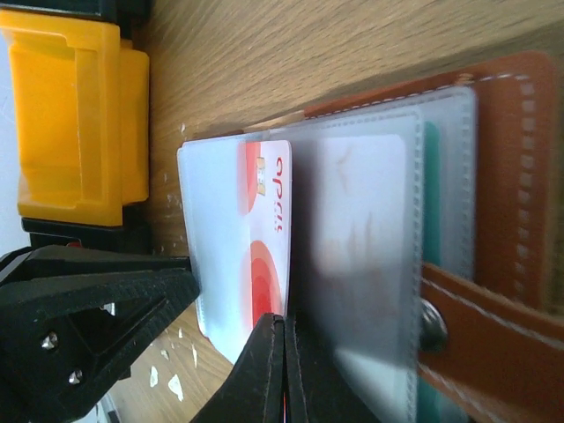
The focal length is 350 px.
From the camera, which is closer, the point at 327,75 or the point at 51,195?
the point at 327,75

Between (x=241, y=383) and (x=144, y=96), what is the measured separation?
22.0 cm

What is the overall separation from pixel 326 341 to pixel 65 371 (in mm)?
120

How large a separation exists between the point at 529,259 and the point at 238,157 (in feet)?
0.298

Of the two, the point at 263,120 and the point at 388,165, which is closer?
the point at 388,165

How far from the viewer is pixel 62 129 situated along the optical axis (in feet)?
1.065

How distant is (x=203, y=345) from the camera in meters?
0.195

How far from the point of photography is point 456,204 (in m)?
0.067

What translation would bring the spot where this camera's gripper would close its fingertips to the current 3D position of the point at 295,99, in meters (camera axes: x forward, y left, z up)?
(0.015, -0.003, 0.069)

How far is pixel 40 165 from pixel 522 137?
38.0 cm

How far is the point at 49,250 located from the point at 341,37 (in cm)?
17.0

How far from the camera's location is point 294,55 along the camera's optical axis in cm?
10.9

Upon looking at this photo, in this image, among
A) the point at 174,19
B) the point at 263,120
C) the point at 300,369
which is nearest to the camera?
the point at 300,369

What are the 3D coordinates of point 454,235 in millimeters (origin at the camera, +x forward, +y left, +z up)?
(67, -33, -4)

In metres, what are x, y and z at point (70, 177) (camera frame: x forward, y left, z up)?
(0.293, 0.183, 0.030)

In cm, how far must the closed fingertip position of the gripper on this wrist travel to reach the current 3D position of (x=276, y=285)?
1.3

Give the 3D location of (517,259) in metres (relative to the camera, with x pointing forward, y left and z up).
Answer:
(0.062, -0.043, -0.008)

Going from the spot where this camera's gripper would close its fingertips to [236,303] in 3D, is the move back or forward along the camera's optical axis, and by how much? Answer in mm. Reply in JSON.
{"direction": "forward", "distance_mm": 43}

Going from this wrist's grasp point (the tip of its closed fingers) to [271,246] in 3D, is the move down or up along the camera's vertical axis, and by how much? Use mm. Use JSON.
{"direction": "up", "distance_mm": 23}

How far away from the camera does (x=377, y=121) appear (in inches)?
2.89

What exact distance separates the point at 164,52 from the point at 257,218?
0.152m

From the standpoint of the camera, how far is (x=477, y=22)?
0.065 m

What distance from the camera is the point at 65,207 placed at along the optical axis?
0.220 metres

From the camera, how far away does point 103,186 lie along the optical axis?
0.699 ft

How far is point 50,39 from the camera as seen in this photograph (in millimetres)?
207

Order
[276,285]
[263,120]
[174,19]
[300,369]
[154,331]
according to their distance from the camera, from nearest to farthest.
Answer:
[300,369] → [276,285] → [263,120] → [154,331] → [174,19]

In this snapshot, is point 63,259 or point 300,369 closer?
point 300,369
